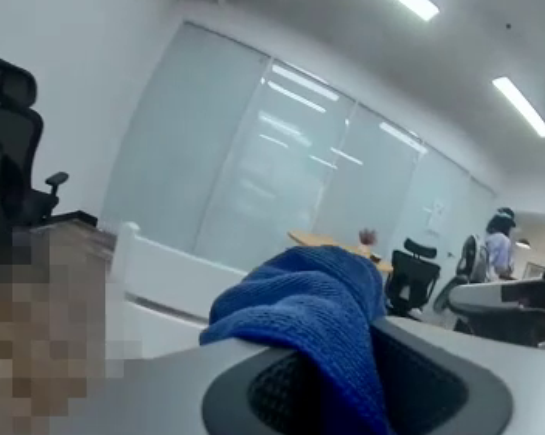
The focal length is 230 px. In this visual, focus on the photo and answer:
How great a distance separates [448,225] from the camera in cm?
282.9

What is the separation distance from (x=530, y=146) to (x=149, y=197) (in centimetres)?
559.5

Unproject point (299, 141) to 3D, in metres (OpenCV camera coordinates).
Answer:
(0.275, -0.849, 2.540)

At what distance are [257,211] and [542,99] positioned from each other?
14.016 feet

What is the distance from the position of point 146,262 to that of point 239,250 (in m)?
2.229

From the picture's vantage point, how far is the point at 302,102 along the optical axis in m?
2.483

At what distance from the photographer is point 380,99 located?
2.499 metres

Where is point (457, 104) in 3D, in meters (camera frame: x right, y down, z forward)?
(2.654, -1.741, 2.501)

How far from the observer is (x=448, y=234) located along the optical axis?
2846mm

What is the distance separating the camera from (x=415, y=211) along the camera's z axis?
9.058 ft

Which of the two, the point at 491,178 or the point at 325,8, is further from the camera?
the point at 491,178

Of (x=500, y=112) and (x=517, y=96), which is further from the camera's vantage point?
(x=500, y=112)

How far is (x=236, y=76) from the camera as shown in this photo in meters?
2.397

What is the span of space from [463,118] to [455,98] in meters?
0.354

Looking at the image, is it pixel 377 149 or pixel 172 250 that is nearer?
pixel 172 250

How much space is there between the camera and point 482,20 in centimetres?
136.9

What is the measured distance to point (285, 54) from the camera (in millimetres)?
2371
